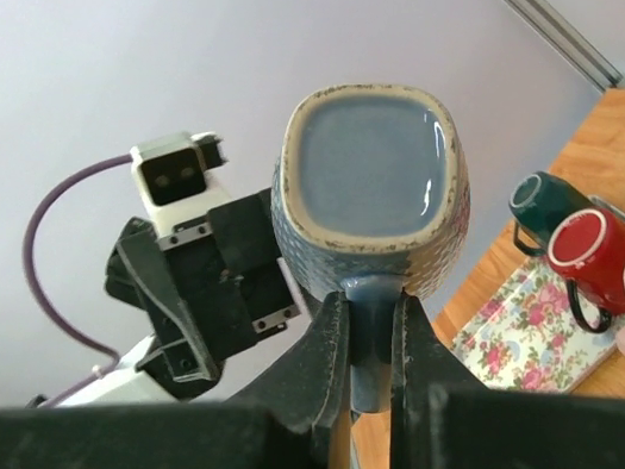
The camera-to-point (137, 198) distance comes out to 798 mm.
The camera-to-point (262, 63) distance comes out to 762 mm.
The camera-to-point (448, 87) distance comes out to 786 mm.
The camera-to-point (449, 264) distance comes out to 134 mm.
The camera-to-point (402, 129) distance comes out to 123 mm.
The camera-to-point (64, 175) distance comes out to 789 mm.
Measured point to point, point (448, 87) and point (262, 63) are 286 mm apart.
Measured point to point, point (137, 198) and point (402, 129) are 731 mm apart.
